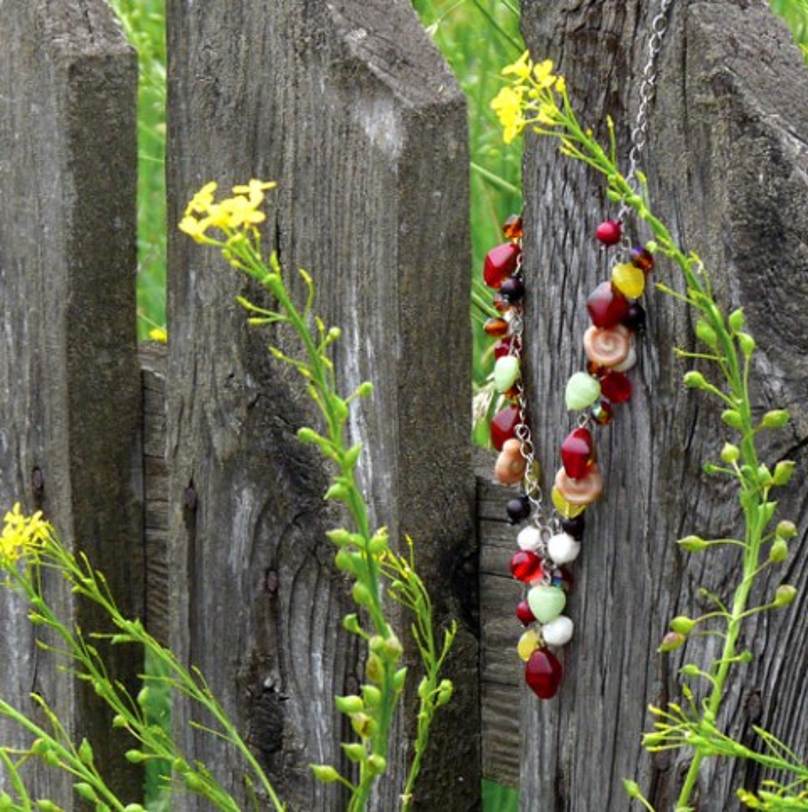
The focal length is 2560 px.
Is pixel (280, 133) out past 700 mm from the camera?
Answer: yes
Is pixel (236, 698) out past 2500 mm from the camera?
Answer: no
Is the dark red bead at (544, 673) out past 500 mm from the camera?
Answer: yes
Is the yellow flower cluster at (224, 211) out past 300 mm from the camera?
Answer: yes
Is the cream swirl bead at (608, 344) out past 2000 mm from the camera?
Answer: no
